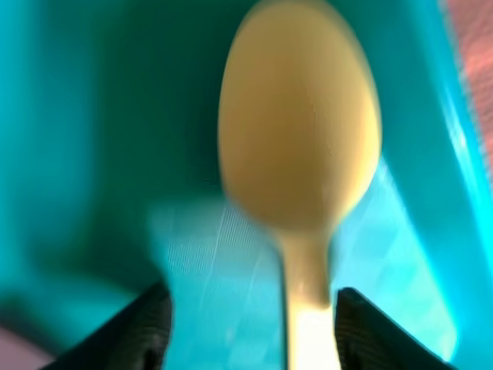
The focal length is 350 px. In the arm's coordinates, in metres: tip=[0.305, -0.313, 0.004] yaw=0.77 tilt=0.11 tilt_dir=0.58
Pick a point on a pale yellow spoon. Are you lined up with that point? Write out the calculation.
Pale yellow spoon: pixel (299, 135)
Where the gripper would land: (249, 288)
Offset right in the image ≈ 0.008 m
Offset up in the image ≈ 0.051 m
Image right, in the arm's axes = (cos(yaw), sin(yaw)) = (cos(0.77), sin(0.77)) = (0.718, 0.696)
Image up, in the arm's axes = (-sin(yaw), cos(yaw)) = (-0.696, 0.718)
Move = offset right × image right + offset up × image up = 0.008 × (0.718, 0.696) + 0.051 × (-0.696, 0.718) = (-0.030, 0.042) m
Goal = tip + move = (0.305, -0.313) + (-0.030, 0.042) = (0.275, -0.271) m
Length of the move = √((-0.030)² + 0.042²) = 0.052 m
Lined up (within 0.02 m)? 0.052 ≥ 0.02, so no
